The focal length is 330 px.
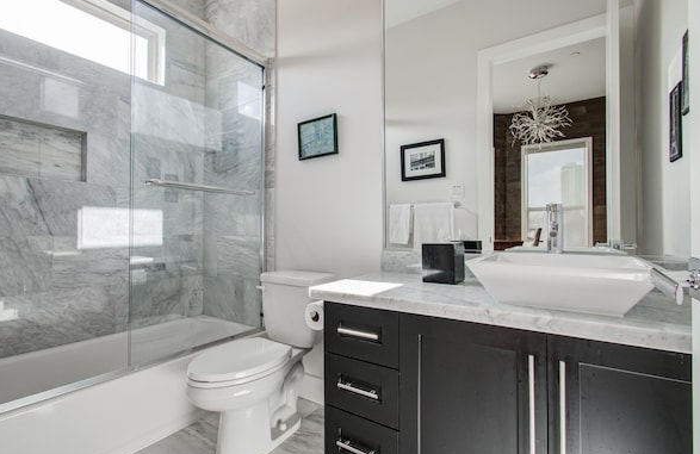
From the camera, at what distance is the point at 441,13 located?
1616 millimetres

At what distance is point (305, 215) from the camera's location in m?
2.04

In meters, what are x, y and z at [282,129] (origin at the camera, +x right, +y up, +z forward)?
(-0.45, 0.64, 2.18)

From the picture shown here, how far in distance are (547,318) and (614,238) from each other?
2.10ft

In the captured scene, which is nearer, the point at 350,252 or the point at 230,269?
the point at 350,252

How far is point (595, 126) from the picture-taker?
129cm

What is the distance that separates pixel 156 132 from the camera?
2.02 meters

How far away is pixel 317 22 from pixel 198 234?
1.56 metres

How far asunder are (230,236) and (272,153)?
64 centimetres

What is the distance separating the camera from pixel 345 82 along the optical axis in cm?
189

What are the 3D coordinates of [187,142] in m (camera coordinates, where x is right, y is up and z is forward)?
(-1.09, 0.57, 2.21)

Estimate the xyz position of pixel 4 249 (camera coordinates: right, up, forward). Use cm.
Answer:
(-191, -12, 178)

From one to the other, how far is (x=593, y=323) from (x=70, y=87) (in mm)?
2809

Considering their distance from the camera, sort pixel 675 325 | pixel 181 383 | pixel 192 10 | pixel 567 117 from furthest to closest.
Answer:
pixel 192 10 > pixel 181 383 > pixel 567 117 > pixel 675 325

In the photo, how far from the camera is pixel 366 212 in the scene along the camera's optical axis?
5.92 ft

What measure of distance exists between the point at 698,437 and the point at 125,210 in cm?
265

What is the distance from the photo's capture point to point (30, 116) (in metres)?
1.87

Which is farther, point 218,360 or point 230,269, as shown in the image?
point 230,269

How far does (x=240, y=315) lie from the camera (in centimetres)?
220

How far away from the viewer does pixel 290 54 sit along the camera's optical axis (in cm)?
214

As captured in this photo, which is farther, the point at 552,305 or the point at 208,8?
the point at 208,8

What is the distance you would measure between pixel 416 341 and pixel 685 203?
0.88 meters

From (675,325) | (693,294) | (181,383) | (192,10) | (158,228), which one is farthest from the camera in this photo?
(192,10)
